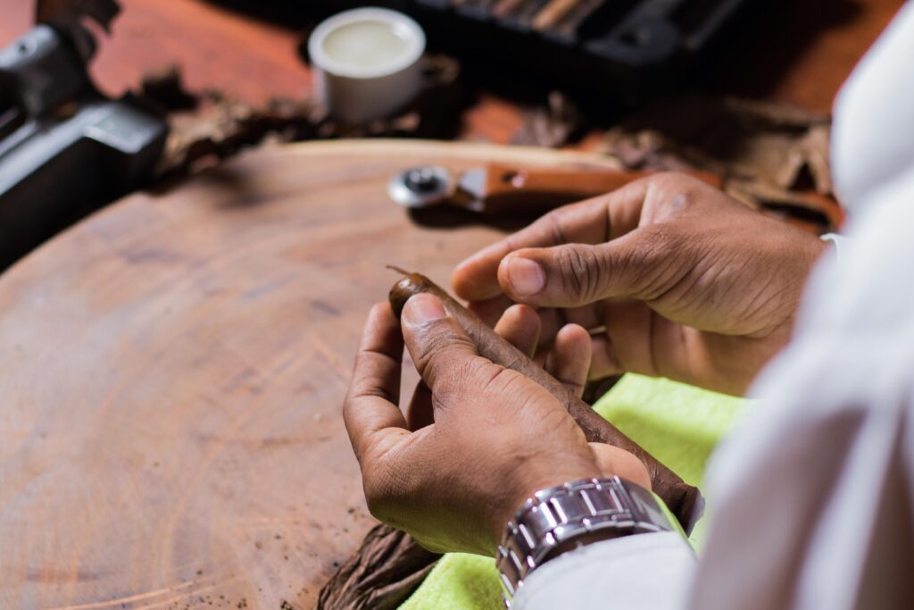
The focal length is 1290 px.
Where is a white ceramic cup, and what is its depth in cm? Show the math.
Pixel: (367, 62)
Opposite edges: (319, 99), (418, 24)
Span in the image = sqrt((418 - 319)**2 + (99 - 24)**2) = 124 px
True span ~ 8.1 cm
Depth = focal length * true span / span in the image = 1290 * 8.1 / 124 = 84.3 cm
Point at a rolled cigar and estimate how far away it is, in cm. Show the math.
Pixel: (576, 407)
Opposite edges: (392, 267), (699, 508)
Span in the image = sqrt((699 - 392)**2 + (508 - 267)**2) = 390 px
True span ~ 15.9 cm
Depth = focal length * true span / span in the image = 1290 * 15.9 / 390 = 52.6 cm
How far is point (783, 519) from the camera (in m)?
0.387
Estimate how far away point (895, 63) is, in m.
0.393
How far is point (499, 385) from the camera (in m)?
0.508
